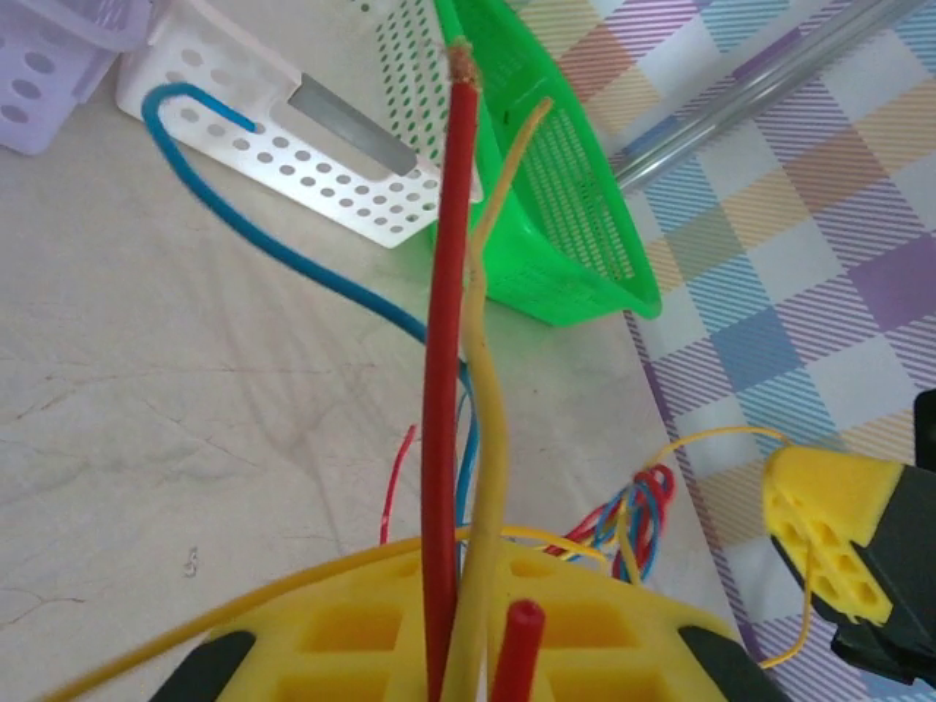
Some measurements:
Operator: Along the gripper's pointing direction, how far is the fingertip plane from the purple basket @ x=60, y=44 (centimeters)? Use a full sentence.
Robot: Moving straight along its axis, the tool tip reaches the level of the purple basket @ x=60, y=44 after 15.9 centimeters.
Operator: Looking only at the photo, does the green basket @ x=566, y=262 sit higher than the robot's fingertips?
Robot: Yes.
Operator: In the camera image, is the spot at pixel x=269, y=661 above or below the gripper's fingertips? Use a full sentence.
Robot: In the camera image, the spot at pixel x=269, y=661 is below the gripper's fingertips.
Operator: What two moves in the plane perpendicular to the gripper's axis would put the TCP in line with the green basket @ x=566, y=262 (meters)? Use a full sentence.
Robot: The alignment correction needed for the green basket @ x=566, y=262 in the tool frame is 0.076 meters to the right and 0.049 meters down.
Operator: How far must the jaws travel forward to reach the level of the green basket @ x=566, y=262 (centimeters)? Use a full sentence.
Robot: To be level with the green basket @ x=566, y=262, the gripper must still advance 32.8 centimeters.
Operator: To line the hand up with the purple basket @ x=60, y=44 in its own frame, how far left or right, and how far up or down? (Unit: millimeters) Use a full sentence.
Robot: To line the gripper up with the purple basket @ x=60, y=44 in its own frame, it should move 140 millimeters to the left and 82 millimeters up.
